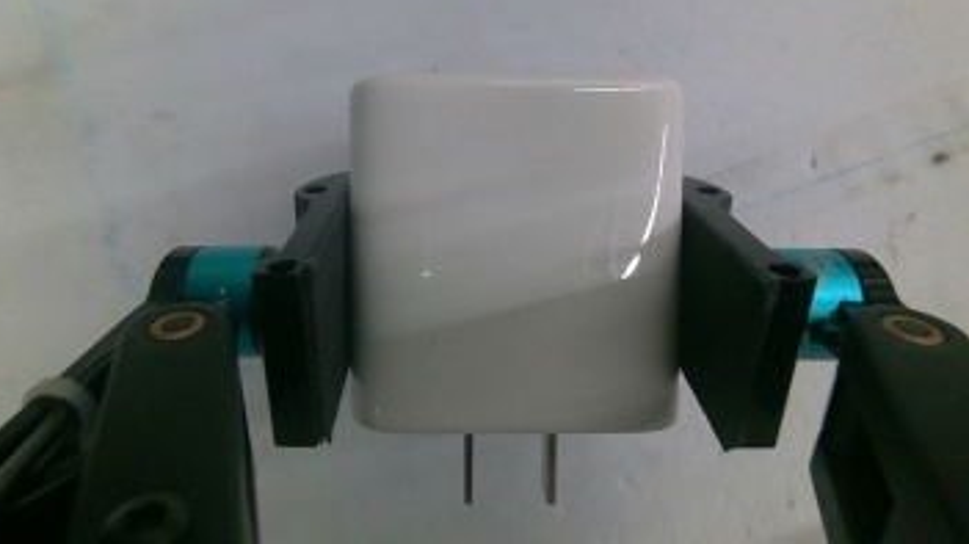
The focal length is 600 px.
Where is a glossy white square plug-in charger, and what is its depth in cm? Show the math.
Position in the image: (514, 172)
Opposite edges: (516, 81), (516, 432)
Size in pixels = 432 - 81 = 351 px
True size ~ 5.1 cm
Depth = focal length * true size / size in pixels = 600 * 5.1 / 351 = 8.7 cm
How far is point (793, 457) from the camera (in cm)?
12.9
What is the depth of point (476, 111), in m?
0.09
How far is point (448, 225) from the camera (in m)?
0.09
